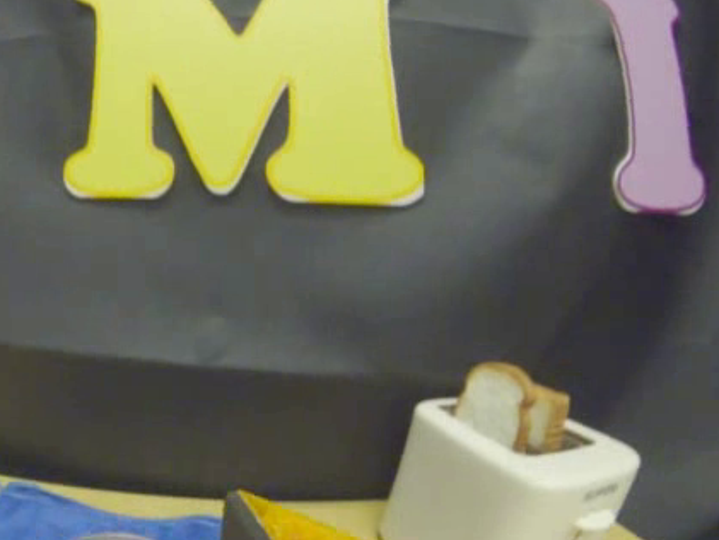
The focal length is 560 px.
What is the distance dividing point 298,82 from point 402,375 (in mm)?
342

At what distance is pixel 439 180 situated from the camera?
1.864 feet

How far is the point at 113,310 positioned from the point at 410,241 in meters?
0.304

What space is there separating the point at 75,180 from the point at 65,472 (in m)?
0.355

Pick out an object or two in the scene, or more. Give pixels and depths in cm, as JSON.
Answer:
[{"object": "white toaster", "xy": [509, 489], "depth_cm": 36.5}]

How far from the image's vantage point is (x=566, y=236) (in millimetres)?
588

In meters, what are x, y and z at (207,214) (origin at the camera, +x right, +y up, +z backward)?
(-0.145, 0.062, -0.532)

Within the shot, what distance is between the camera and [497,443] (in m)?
0.406

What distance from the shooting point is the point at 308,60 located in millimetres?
551

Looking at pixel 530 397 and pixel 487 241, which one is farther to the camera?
pixel 487 241

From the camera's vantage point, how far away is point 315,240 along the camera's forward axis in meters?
0.551

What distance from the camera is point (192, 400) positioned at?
0.526 metres

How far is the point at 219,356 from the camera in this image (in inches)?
20.62

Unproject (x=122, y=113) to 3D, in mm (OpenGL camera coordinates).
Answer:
(-226, 185, -516)

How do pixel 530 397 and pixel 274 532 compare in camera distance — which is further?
pixel 530 397

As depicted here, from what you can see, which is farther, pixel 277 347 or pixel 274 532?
pixel 277 347

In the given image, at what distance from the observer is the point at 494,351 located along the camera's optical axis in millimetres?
586

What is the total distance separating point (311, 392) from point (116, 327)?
0.207 meters
